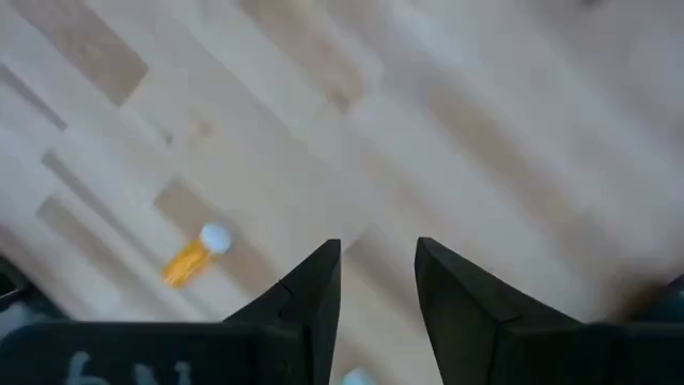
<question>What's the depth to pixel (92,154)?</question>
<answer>Roughly 0.304 m.</answer>
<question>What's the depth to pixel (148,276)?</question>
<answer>Roughly 0.318 m.</answer>
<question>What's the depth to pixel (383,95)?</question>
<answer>Roughly 0.278 m.</answer>
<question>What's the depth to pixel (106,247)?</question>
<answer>Roughly 0.317 m.</answer>
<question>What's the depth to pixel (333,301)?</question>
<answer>Roughly 0.091 m.</answer>
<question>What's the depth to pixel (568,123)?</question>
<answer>Roughly 0.269 m.</answer>
